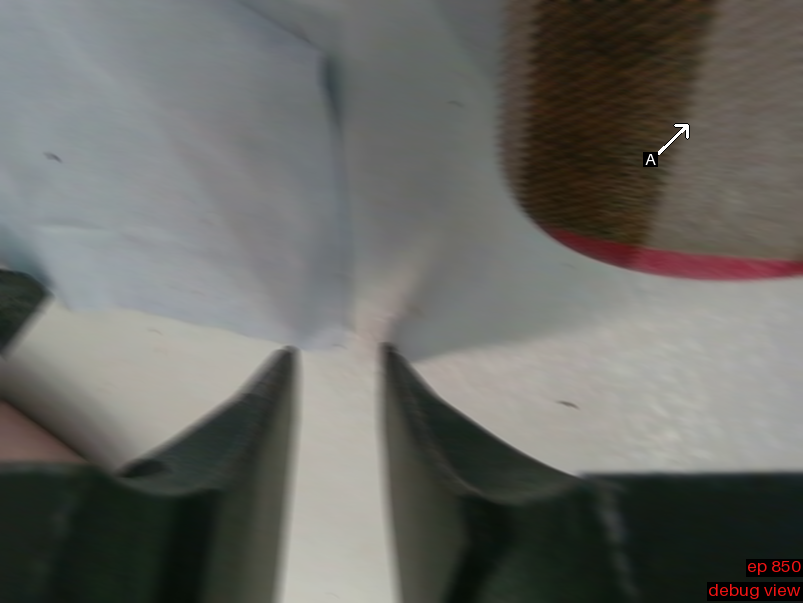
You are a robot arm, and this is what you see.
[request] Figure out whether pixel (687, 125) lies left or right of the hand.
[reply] Right.
